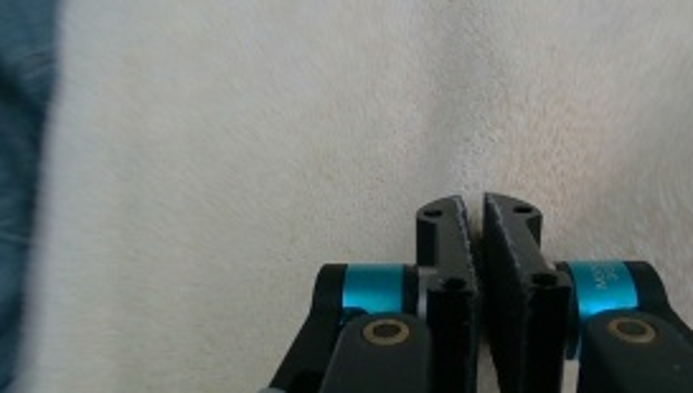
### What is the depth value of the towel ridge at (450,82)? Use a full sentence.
Relative to the camera, the towel ridge at (450,82) sits at a depth of 0.154m.

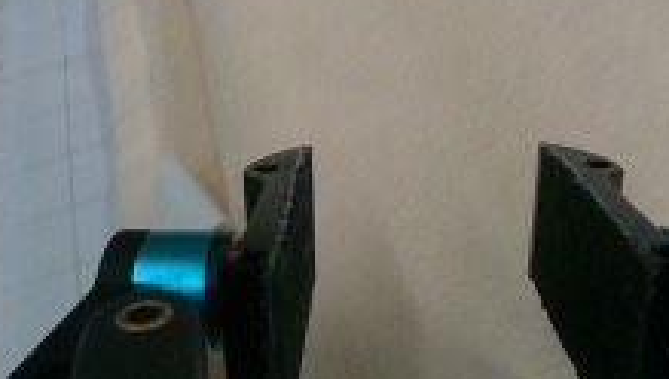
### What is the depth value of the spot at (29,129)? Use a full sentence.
Relative to the camera, the spot at (29,129) sits at a depth of 0.202m.

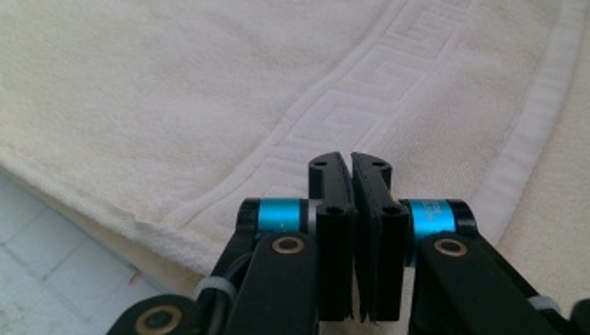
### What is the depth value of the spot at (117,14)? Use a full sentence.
Relative to the camera, the spot at (117,14) sits at a depth of 0.219m.

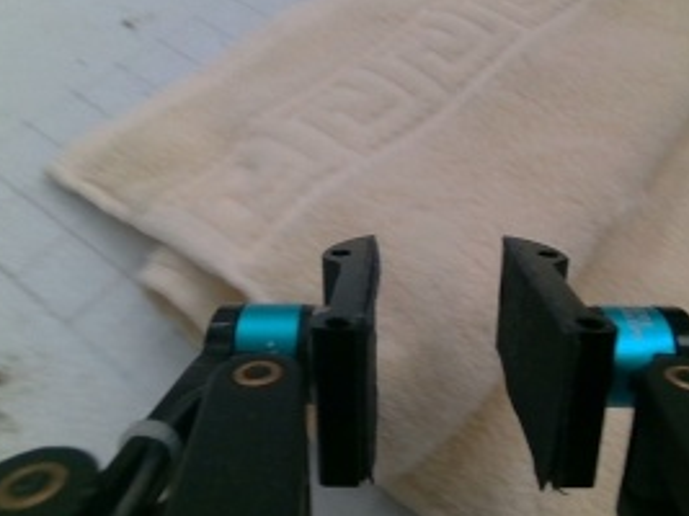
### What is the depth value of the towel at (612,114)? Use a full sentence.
Relative to the camera, the towel at (612,114) sits at a depth of 0.194m.

